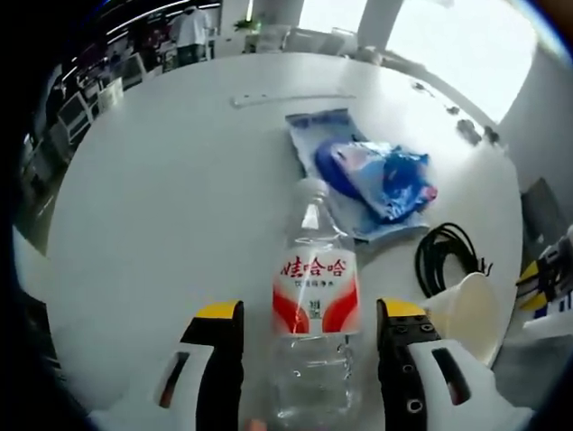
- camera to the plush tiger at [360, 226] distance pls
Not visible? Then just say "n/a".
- n/a
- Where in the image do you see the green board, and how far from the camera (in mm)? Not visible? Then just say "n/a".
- n/a
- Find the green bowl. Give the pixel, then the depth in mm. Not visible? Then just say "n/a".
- n/a
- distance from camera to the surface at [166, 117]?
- Around 277 millimeters
